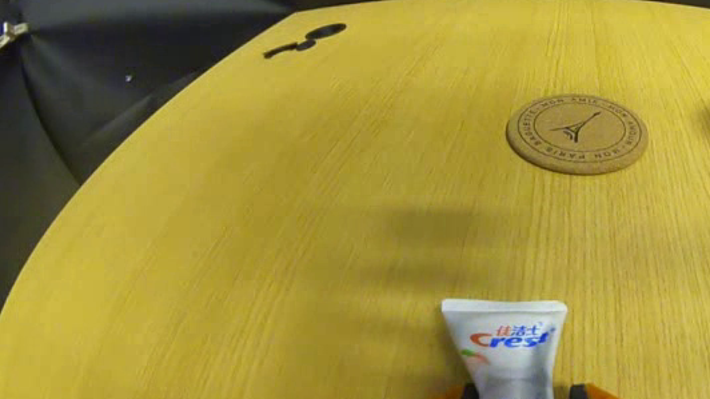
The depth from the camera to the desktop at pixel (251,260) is 25.6cm.
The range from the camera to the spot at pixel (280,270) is 24.2cm.
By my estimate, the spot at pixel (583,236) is 19.7cm from the camera.
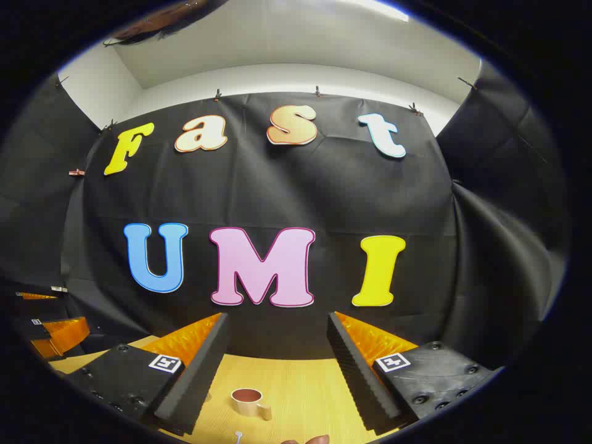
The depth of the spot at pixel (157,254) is 57.7cm.
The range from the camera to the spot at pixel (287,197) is 67.1cm.
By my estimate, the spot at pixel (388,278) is 63.8cm from the camera.
